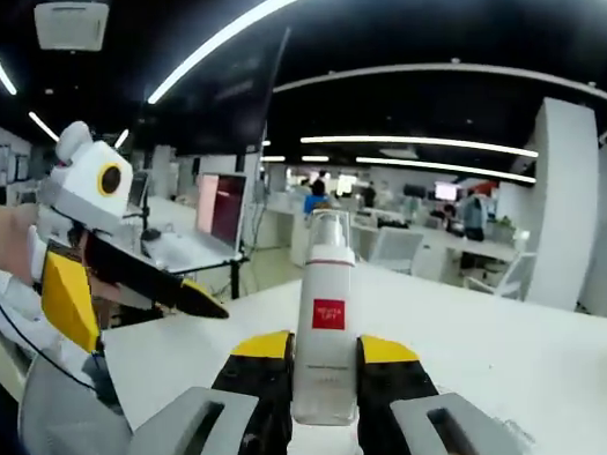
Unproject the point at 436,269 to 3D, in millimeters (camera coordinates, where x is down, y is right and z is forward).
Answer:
(423, 1289, 2113)

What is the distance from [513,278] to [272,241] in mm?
3517

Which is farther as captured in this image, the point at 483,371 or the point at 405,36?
the point at 405,36

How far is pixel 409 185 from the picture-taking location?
5235 mm

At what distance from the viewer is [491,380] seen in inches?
13.11

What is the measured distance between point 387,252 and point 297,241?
1619 mm

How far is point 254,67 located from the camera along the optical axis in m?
0.553

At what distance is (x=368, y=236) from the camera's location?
2.605m

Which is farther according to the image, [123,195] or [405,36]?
[405,36]

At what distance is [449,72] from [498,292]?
8.786 feet

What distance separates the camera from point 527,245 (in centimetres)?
207.9

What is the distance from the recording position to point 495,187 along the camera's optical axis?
14.537 ft

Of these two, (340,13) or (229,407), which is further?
(340,13)

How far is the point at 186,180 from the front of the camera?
4765 millimetres

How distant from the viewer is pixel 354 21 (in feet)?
5.762

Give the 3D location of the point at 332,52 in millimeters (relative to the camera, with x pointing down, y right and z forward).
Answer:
(-2125, 296, 2397)

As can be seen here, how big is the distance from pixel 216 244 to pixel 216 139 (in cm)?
33.4
